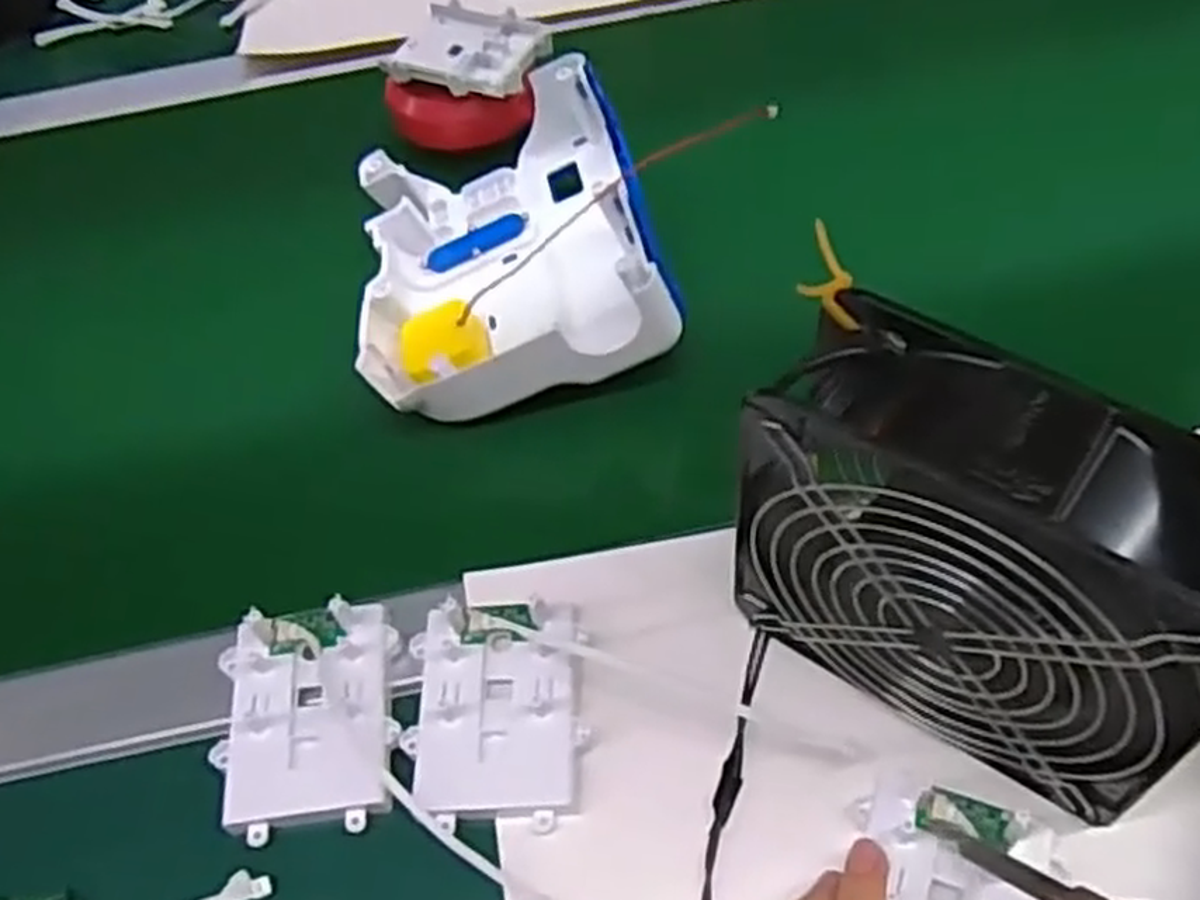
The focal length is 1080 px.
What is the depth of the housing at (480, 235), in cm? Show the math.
Opposite edges: (354, 365), (662, 255)
Real span ≈ 16.4 cm
Apparent span = √((662 - 354)² + (365 - 255)²) = 327 px
Depth = focal length · real span / apparent span = 1080 · 16.4 / 327 = 54.2 cm
